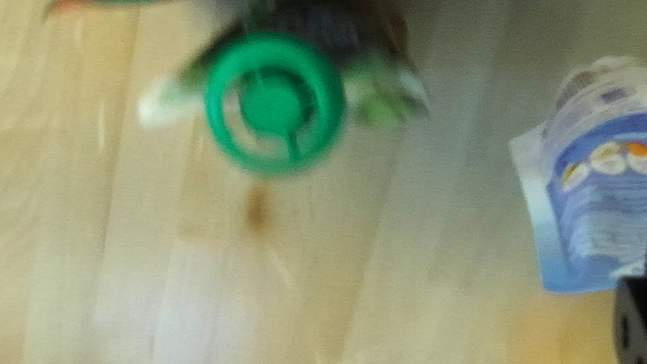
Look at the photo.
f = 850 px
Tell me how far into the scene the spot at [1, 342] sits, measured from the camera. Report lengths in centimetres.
About 41.1 cm.
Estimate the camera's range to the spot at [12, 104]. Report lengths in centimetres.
About 37.3 cm.
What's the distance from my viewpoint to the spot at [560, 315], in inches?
About 15.1 in.
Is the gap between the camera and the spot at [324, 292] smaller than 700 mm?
Yes.
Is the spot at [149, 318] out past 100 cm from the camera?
No.
